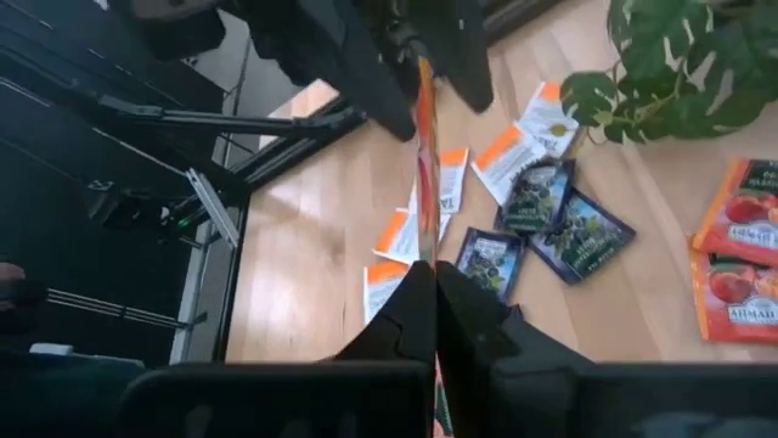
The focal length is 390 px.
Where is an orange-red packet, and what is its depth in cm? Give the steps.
Pixel: (736, 284)
Opposite edges: (734, 257), (734, 341)
Apparent size = 341 − 257 = 84 px
True size ≈ 5.5 cm
Depth = focal length × true size / apparent size = 390 × 5.5 / 84 = 25.5 cm
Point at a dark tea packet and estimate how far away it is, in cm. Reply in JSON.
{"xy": [492, 251], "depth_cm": 37.2}
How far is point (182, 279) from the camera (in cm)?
251.4
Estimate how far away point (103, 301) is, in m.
2.08
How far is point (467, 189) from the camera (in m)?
0.42
